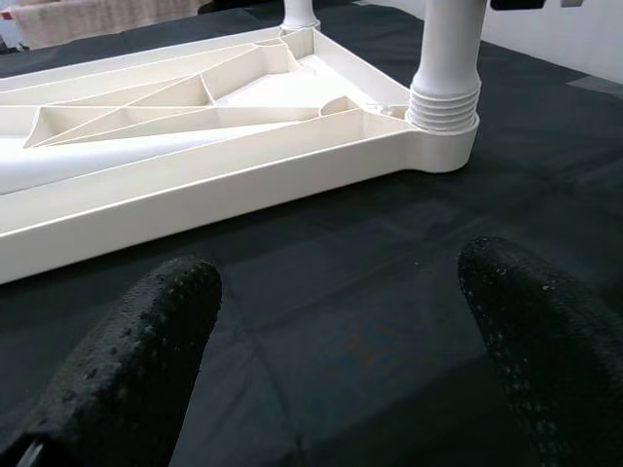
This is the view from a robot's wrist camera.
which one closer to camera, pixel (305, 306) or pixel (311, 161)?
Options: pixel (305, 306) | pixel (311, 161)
pixel (305, 306)
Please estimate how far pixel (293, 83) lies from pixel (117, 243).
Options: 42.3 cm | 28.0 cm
28.0 cm
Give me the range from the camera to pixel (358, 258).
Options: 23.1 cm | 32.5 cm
23.1 cm
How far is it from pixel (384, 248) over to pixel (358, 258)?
1.7 cm.
